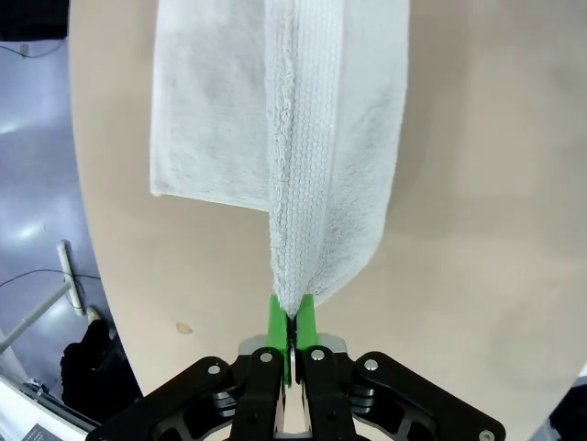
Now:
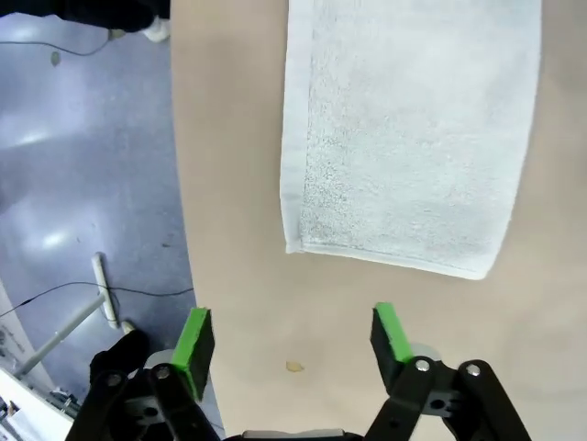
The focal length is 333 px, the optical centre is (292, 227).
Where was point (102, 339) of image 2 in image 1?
[69, 326]
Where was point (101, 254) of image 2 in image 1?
[66, 242]
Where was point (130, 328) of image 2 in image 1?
[95, 315]
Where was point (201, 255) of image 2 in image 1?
[97, 221]
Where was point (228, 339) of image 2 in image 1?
[127, 300]
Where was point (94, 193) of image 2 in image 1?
[59, 181]
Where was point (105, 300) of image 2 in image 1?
[71, 287]
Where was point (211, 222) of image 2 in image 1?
[101, 190]
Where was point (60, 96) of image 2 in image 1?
[29, 86]
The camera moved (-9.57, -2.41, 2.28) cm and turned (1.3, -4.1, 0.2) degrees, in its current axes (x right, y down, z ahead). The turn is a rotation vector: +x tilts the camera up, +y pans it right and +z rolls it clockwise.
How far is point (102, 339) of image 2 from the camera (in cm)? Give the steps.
In image 1: (69, 326)
Lens distortion: too large to triangulate
Depth by eye ≈ 189.9 cm
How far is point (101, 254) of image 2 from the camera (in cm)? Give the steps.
In image 1: (66, 242)
Lens distortion: too large to triangulate
Depth by eye ≈ 159.2 cm
